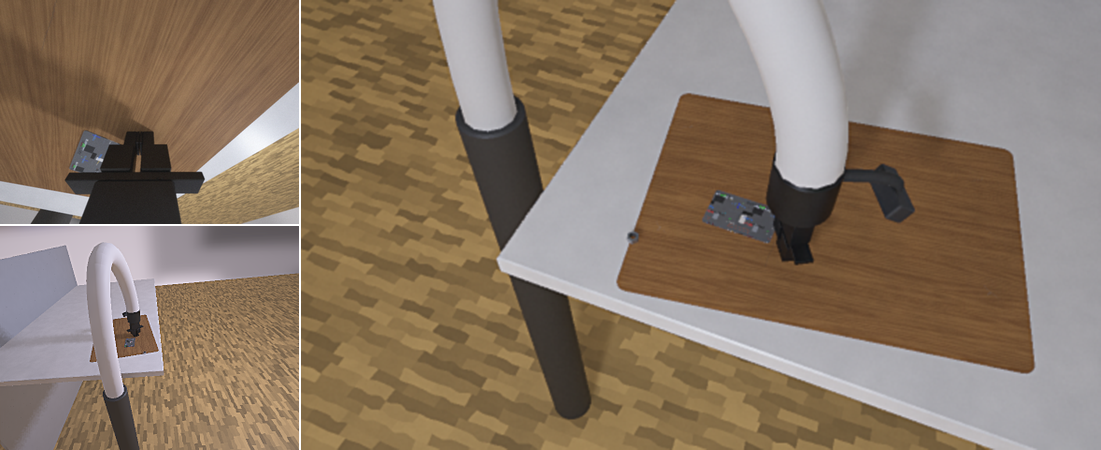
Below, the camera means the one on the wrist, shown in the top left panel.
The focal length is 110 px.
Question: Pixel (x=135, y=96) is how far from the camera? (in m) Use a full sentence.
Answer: Relative to the camera, pixel (x=135, y=96) sits at a depth of 0.097 m.

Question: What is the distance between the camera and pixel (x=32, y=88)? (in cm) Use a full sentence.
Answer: Pixel (x=32, y=88) appears at a camera distance of 9.5 cm.

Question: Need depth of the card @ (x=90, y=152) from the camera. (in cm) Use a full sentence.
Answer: The z-distance from the camera to the card @ (x=90, y=152) is 13.7 cm.

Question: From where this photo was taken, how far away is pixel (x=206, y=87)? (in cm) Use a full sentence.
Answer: Pixel (x=206, y=87) appears at a camera distance of 9.2 cm.

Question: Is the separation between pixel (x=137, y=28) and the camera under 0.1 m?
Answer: Yes

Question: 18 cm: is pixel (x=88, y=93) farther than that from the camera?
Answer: No

